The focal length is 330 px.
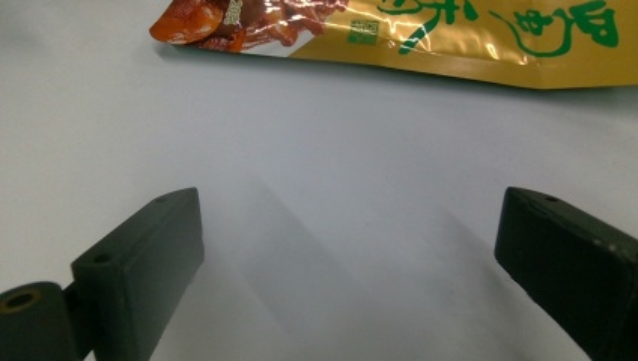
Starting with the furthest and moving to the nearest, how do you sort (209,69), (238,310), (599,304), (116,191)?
(209,69)
(116,191)
(238,310)
(599,304)

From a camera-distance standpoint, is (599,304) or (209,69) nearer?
(599,304)

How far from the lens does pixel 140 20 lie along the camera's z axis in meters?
0.177

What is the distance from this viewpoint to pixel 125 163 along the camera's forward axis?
0.136m

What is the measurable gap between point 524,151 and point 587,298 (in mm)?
73

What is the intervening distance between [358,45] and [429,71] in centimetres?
3.3

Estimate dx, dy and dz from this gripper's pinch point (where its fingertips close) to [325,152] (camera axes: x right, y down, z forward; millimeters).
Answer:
(-6, -17, 18)

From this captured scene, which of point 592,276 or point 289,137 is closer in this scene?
point 592,276

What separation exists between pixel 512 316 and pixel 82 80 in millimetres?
207

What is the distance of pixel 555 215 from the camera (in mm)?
71

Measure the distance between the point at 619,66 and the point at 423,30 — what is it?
0.253 feet

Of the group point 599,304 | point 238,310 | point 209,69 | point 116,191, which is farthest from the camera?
point 209,69

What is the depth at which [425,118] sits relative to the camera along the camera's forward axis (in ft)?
0.439

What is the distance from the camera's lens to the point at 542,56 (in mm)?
137

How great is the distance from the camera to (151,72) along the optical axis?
0.158 metres

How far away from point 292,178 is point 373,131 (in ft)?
0.125

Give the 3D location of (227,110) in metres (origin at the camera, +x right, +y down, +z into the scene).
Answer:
(-0.040, -0.031, 0.144)

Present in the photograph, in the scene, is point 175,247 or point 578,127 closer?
point 175,247

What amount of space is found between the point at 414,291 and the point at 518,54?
0.358 ft

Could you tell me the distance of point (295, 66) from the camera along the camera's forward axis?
0.152m

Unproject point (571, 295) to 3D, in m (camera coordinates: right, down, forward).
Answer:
(0.053, 0.024, 0.068)

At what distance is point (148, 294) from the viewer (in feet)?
0.216

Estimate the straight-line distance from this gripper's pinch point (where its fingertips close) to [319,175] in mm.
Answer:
18

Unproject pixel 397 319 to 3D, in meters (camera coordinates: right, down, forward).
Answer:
(0.025, 0.043, 0.101)

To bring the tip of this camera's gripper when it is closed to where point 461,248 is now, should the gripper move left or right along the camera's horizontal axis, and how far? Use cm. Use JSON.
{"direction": "right", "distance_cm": 3.9}

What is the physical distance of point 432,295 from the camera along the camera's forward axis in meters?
0.103

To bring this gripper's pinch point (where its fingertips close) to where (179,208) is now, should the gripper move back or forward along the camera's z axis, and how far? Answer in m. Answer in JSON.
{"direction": "back", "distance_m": 0.033}
